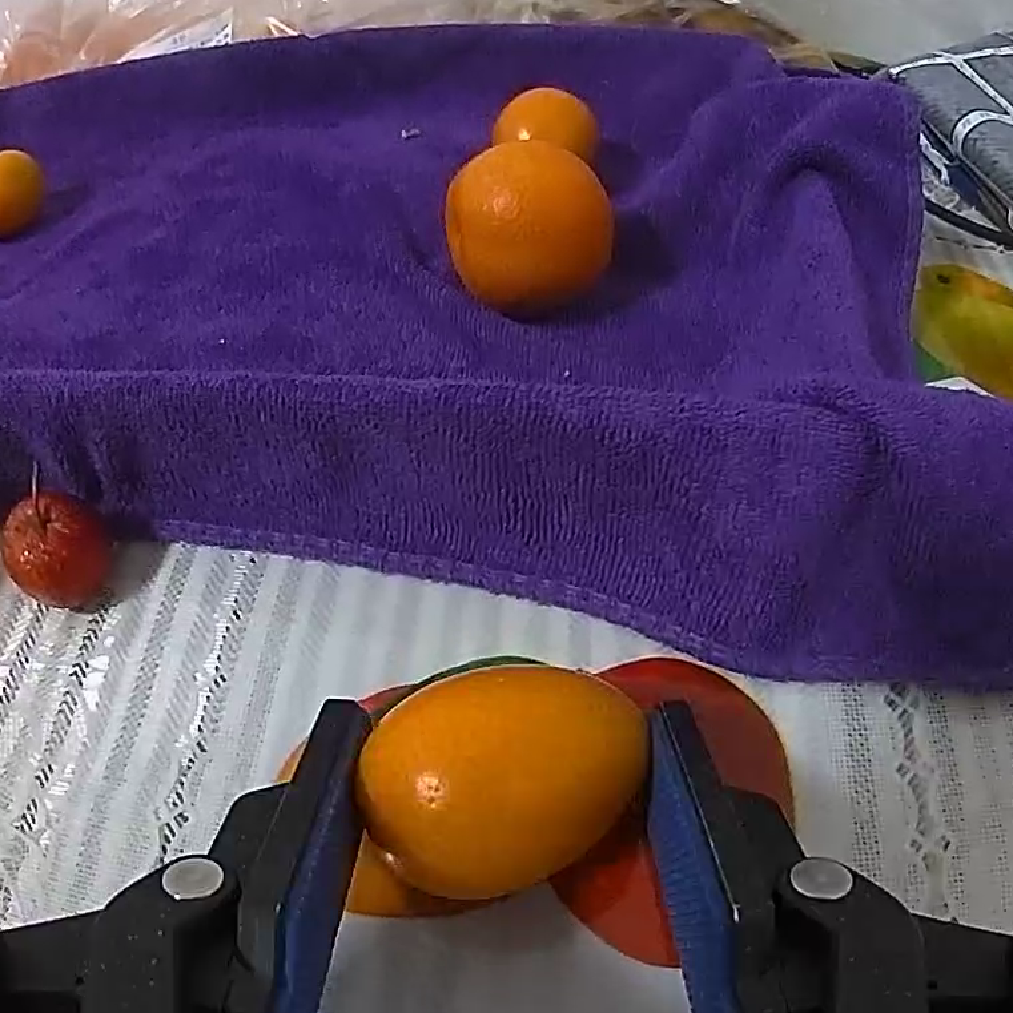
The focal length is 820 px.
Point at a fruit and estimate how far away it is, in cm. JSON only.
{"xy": [530, 218], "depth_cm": 17.0}
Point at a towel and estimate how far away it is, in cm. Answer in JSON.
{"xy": [234, 338], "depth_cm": 19.6}
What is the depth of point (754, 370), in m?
0.159
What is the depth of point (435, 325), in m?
0.191
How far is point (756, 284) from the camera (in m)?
0.176
